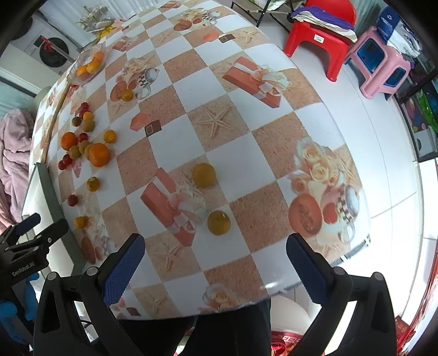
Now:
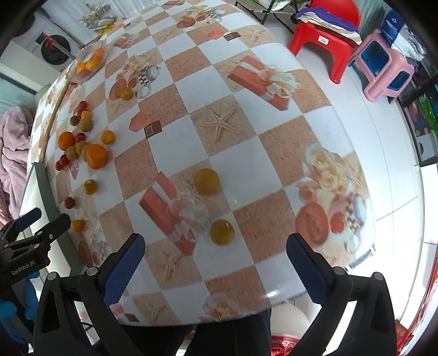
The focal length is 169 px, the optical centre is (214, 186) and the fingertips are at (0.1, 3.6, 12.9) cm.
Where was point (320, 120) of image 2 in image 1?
[311, 116]
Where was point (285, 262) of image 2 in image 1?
[281, 253]
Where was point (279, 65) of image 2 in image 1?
[272, 65]
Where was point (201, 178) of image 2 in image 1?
[199, 172]
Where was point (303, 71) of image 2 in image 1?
[295, 70]
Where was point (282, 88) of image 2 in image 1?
[273, 86]
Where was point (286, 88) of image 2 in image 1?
[277, 86]
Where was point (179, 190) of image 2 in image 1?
[178, 184]
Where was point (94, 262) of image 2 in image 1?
[97, 257]
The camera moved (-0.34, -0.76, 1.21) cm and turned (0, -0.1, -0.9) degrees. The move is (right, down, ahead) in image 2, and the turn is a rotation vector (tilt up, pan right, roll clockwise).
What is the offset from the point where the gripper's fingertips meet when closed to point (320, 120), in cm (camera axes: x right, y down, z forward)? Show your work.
In image 1: (311, 116)
Lens distortion: too large to triangulate
Depth ~ 16.3 cm
Right of the camera ~ 12.8 cm
Down from the camera ~ -8.1 cm
Offset = (right, down, depth) - fingertips = (12.8, -8.1, 16.3) - (0.1, 3.6, 12.9) = (12.7, -11.7, 3.4) cm
Would closing now pinch that exact spot? no
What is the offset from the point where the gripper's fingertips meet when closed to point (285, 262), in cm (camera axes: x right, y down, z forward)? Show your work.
In image 1: (281, 253)
Lens distortion: too large to triangulate
Depth ~ 16.4 cm
Right of the camera ~ 8.0 cm
Down from the camera ~ 8.5 cm
Offset = (right, down, depth) - fingertips = (8.0, 8.5, 16.4) - (0.1, 3.6, 12.9) = (7.9, 4.9, 3.5) cm
Would closing now pinch that exact spot? no
